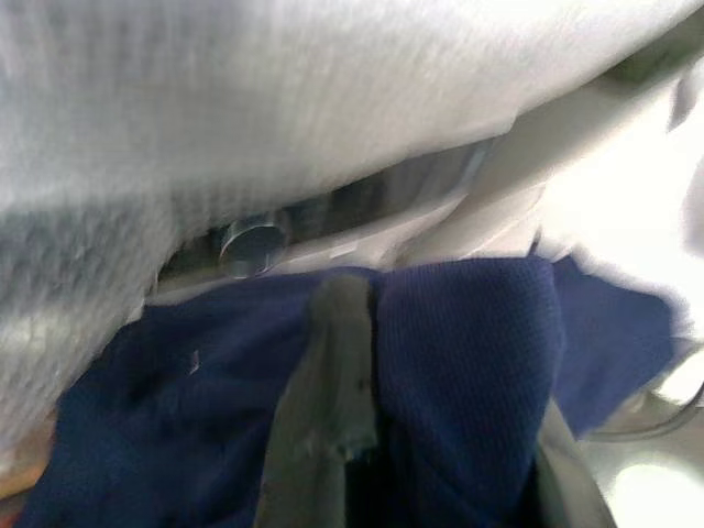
Is the spot at pixel (x=184, y=201) or is the spot at pixel (x=306, y=165) the farther one from the camera?
Answer: The spot at pixel (x=306, y=165)
Tell me the distance between the spot at pixel (x=342, y=330) and the spot at pixel (x=306, y=165).
Answer: About 15.5 cm
When you look at this photo, can you tell me which of the two, the spot at pixel (x=239, y=231) or the spot at pixel (x=276, y=443), is positioned farther away from the camera that took it?
Answer: The spot at pixel (x=239, y=231)
Seen from the camera, which is farther off, the spot at pixel (x=342, y=330) or the spot at pixel (x=77, y=246)?
Answer: The spot at pixel (x=77, y=246)
The spot at pixel (x=239, y=231) and the spot at pixel (x=472, y=278): distance?
Answer: About 22.0 cm
In the actual world, the spot at pixel (x=184, y=201) is how far from the spot at pixel (x=77, y=246)?
Answer: About 4.1 cm
